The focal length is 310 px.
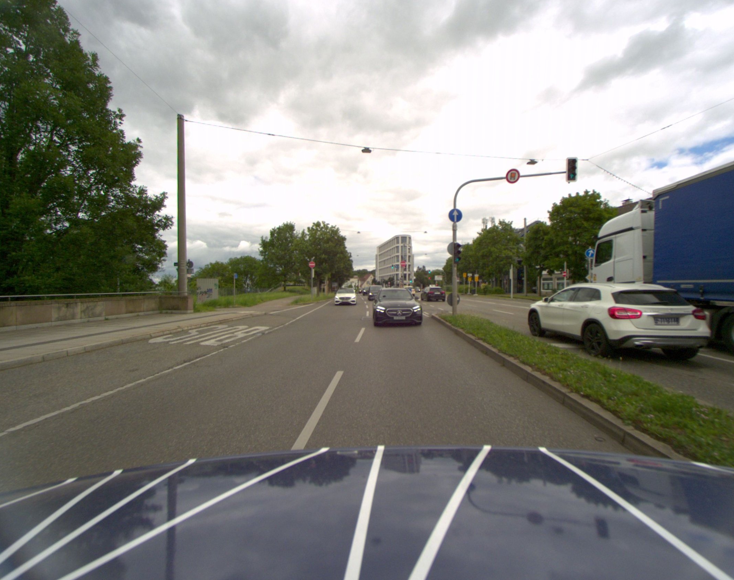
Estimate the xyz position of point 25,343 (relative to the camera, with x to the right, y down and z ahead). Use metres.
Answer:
(-9.21, 1.44, 8.97)

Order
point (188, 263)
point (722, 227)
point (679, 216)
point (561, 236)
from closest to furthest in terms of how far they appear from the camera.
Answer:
point (722, 227) < point (679, 216) < point (188, 263) < point (561, 236)

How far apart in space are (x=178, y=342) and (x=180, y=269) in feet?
31.4

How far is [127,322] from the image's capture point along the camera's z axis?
1361cm

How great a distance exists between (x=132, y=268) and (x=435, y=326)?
17.4 m

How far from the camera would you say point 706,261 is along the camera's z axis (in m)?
6.61

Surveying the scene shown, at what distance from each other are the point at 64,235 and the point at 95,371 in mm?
11590

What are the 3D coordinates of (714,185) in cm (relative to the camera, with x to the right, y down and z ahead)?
(759, -228, 650)

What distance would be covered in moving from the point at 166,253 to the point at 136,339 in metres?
42.8

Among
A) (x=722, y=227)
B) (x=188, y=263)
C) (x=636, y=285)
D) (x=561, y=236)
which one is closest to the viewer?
(x=722, y=227)

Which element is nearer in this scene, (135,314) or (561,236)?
(135,314)

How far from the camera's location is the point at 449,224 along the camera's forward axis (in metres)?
12.7

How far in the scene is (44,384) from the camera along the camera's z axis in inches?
232

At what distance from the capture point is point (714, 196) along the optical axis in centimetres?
644

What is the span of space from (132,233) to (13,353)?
10418 mm

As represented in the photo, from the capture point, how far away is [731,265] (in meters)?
6.09

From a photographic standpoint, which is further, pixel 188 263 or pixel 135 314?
pixel 188 263

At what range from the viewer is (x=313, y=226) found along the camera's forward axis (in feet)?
125

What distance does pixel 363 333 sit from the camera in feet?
36.7

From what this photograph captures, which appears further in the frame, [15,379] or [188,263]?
[188,263]

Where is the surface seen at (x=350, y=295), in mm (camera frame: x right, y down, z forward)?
(-1320, 504, 26033)

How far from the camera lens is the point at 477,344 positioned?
791 cm

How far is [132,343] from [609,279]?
14.6 meters
